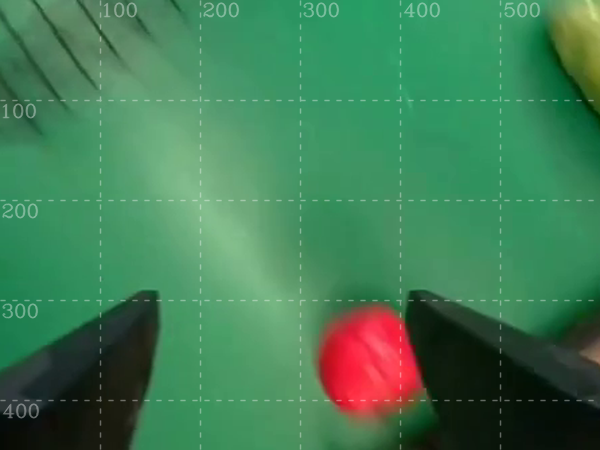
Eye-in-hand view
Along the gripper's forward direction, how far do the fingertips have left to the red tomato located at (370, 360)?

~14.0 centimeters

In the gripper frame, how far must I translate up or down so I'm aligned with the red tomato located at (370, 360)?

Down: 11.3 centimeters

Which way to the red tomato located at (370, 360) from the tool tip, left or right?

Right

